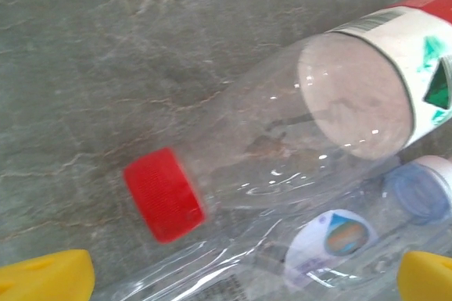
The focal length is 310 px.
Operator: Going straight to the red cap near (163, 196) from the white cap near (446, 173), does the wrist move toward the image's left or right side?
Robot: Left
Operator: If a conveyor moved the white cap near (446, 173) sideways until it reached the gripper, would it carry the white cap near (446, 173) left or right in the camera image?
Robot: Left
